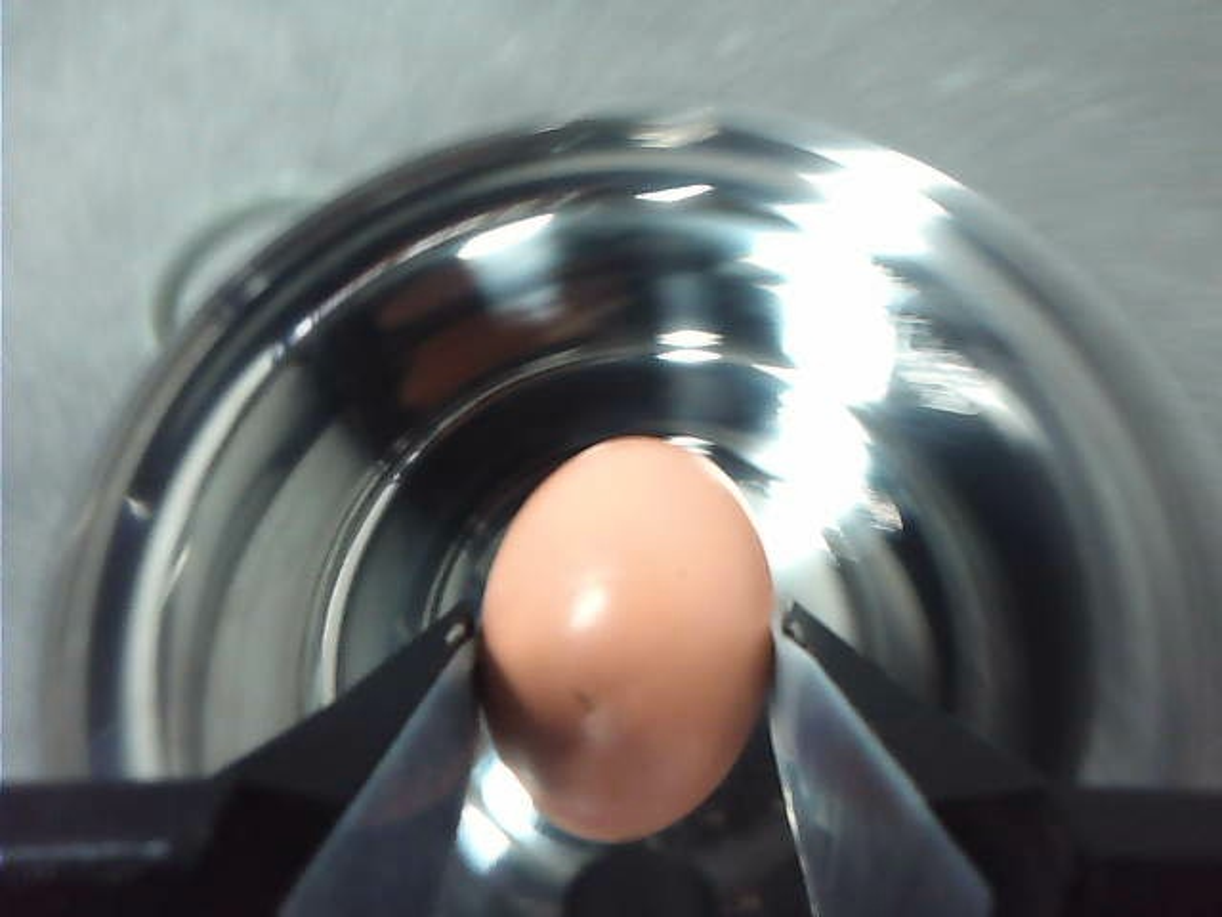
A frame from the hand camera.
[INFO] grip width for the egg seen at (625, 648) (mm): 39
